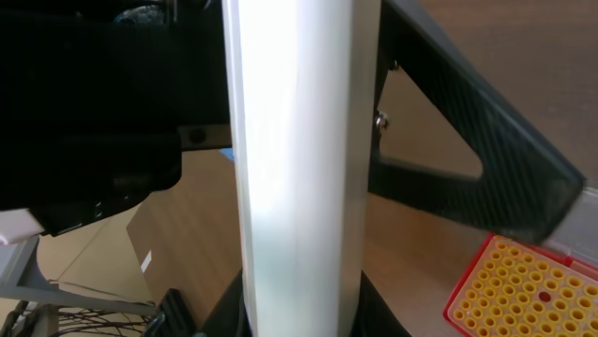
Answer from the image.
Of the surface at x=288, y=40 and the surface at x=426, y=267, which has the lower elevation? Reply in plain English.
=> The one that's lower is the surface at x=426, y=267.
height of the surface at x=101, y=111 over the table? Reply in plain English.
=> The surface at x=101, y=111 is 32.3 cm above the table.
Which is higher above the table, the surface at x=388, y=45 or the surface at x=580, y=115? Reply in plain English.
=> The one that's higher is the surface at x=388, y=45.
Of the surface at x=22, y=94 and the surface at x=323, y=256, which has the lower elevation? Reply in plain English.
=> The one that's lower is the surface at x=323, y=256.
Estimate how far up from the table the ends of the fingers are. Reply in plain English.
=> The tool tip's height over the table is 26.1 cm.
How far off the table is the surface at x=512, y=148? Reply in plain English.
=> Measured up from the table, the surface at x=512, y=148 is at 27.7 cm.
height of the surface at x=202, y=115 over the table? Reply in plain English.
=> The surface at x=202, y=115 is 30.0 cm above the table.
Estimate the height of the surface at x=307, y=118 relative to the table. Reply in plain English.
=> The surface at x=307, y=118 is 31.1 cm above the table.
